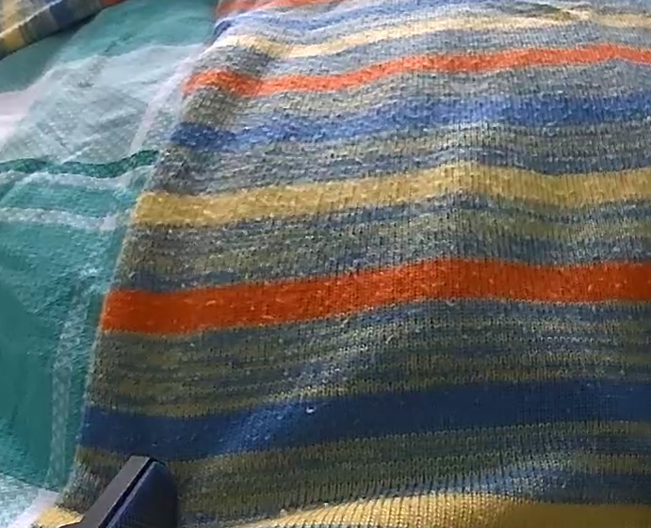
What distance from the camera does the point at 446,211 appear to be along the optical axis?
0.409 feet

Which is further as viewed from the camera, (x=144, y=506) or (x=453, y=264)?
(x=453, y=264)

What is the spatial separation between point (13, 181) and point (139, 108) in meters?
0.049

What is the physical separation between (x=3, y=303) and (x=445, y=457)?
0.117 m

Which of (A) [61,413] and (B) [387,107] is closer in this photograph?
(A) [61,413]

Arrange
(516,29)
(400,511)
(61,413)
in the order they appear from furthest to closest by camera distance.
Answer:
(516,29) > (61,413) > (400,511)

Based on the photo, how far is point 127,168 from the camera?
6.36 inches

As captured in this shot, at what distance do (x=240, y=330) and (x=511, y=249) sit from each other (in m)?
0.058

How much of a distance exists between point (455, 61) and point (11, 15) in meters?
0.274

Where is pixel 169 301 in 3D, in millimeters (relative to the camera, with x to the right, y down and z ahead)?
(-34, 8, 124)

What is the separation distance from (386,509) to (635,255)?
0.237ft

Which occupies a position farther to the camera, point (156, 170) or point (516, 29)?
point (516, 29)

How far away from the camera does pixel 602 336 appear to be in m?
0.100

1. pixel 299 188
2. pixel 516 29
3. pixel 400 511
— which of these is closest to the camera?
pixel 400 511

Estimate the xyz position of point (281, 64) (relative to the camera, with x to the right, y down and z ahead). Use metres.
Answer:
(-0.016, -0.065, 0.183)

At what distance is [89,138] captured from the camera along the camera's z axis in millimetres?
178

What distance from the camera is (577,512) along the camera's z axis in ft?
0.279

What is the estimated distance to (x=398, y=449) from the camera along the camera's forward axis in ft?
0.320

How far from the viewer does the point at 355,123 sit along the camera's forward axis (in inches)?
5.98

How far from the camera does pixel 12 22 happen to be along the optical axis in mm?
281

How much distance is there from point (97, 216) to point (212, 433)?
0.244 ft

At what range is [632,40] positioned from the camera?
15.9cm

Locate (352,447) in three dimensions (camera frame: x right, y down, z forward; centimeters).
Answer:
(0.4, 3.2, 10.0)
